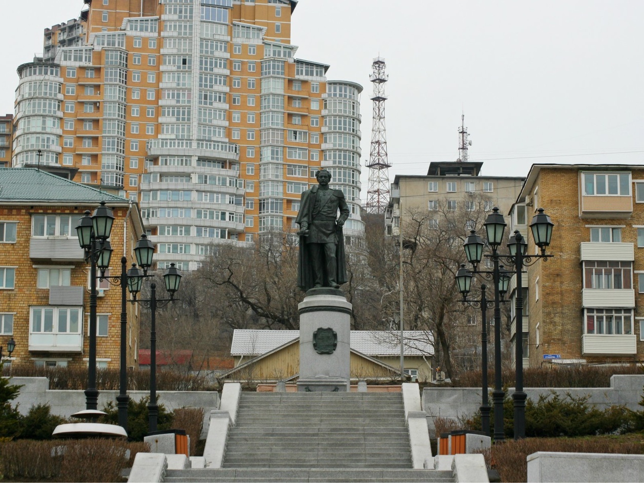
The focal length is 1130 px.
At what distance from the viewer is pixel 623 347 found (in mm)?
57758

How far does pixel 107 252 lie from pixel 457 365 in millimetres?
44431

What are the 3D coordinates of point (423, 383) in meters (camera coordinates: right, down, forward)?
(3.43, 4.81, 38.17)

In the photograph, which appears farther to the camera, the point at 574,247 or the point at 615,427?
the point at 574,247

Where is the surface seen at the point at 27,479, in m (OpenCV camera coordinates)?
(-5.32, 4.29, 20.42)

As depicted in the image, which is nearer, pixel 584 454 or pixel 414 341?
pixel 584 454

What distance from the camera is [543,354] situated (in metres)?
57.4

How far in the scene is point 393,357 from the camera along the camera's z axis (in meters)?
63.1

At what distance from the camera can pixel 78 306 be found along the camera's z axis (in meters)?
56.5

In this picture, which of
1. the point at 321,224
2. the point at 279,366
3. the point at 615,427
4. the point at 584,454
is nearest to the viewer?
the point at 584,454

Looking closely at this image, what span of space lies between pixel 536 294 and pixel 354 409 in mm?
34753

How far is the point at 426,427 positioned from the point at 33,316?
3478cm

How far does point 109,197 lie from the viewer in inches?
2216

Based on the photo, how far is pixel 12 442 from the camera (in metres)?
21.3

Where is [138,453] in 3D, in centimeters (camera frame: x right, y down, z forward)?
(-324, 374, 1989)

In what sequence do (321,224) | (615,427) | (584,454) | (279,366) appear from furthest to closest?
1. (279,366)
2. (321,224)
3. (615,427)
4. (584,454)

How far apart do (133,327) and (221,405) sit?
1388 inches

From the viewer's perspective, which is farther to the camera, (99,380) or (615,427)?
(99,380)

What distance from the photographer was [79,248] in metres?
55.7

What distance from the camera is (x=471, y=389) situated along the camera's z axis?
30.9 meters

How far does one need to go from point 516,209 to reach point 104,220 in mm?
44785

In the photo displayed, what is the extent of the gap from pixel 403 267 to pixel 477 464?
1991 inches

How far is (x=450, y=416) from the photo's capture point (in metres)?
30.4
